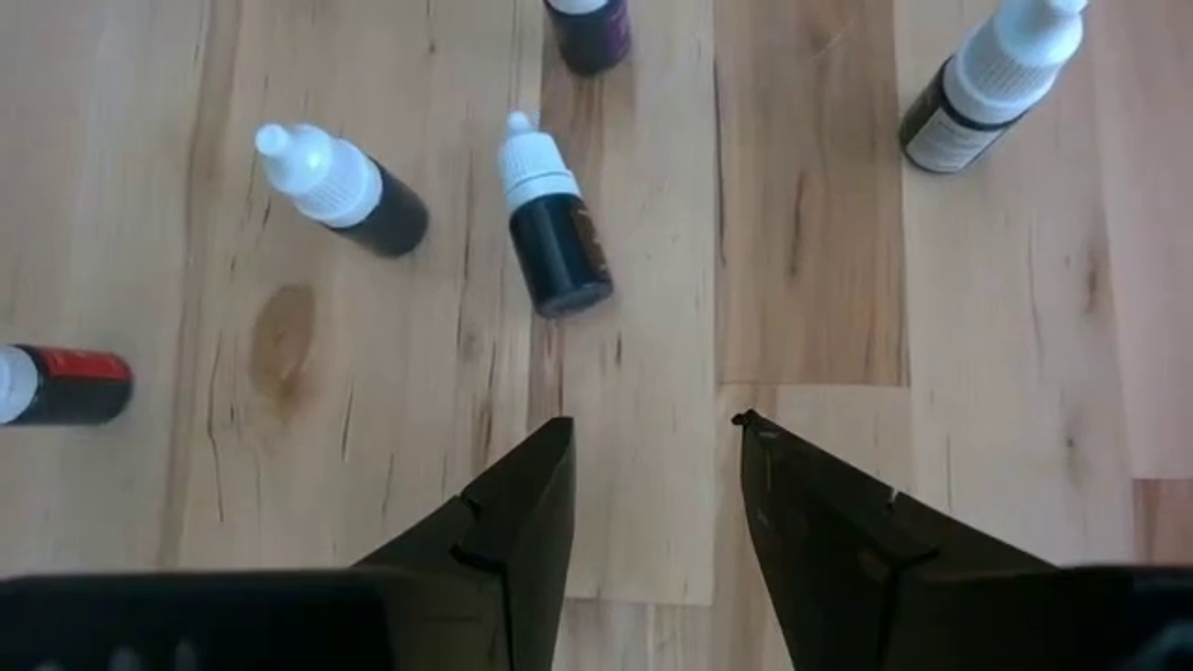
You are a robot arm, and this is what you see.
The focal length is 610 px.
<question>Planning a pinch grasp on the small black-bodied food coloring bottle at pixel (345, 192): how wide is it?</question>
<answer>Roughly 1.7 cm.</answer>
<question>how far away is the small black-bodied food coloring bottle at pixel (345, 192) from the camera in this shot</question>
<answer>12.2 cm or so.</answer>
